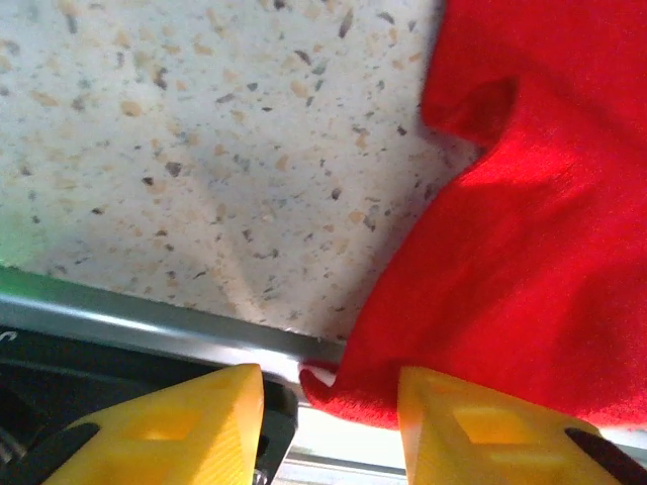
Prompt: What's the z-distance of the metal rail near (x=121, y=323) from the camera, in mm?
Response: 101

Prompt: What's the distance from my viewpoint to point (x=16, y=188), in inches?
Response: 3.2

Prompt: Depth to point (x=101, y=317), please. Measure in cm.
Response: 10.0

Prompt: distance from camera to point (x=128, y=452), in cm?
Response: 5.8

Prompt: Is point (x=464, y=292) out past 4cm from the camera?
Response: yes

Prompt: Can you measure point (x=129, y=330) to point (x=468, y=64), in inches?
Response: 4.0

